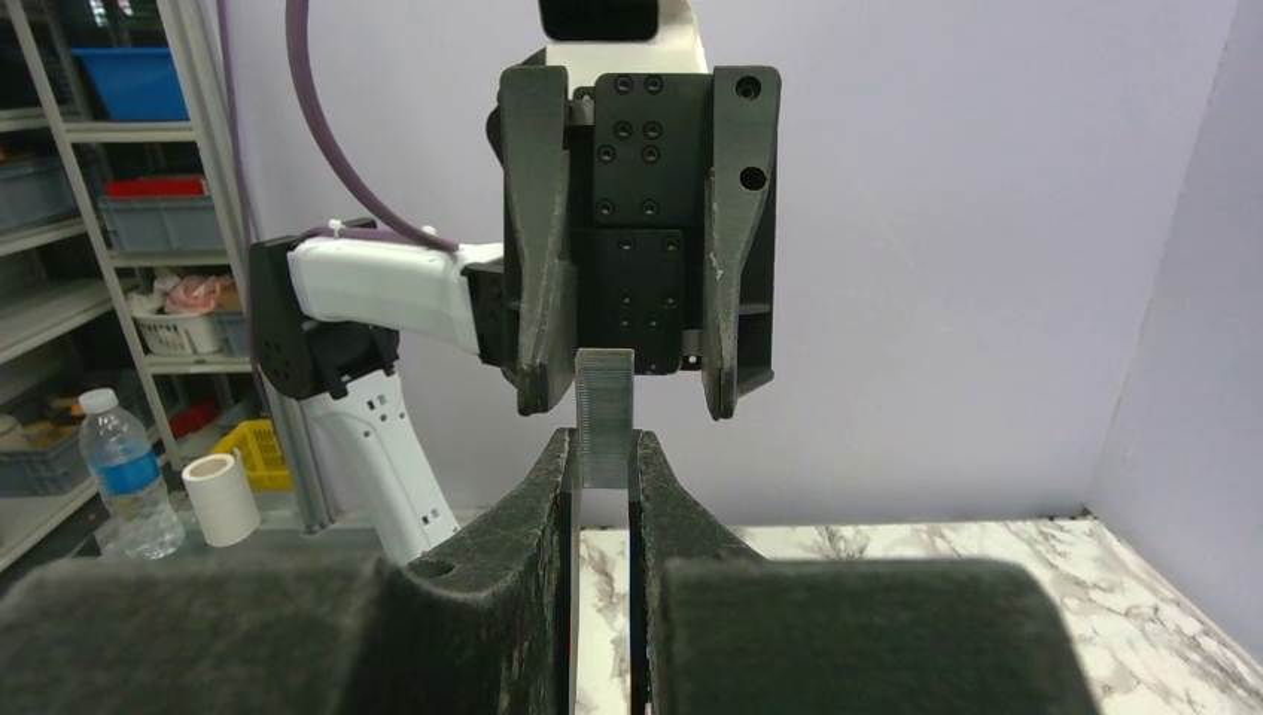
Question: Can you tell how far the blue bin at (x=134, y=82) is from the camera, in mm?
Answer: 1756 mm, roughly.

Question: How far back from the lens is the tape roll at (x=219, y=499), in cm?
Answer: That's 78 cm.

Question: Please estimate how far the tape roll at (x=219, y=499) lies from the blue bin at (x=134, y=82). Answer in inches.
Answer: Just about 63 in.

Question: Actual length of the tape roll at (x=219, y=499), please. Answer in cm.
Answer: Around 11 cm, longest side.

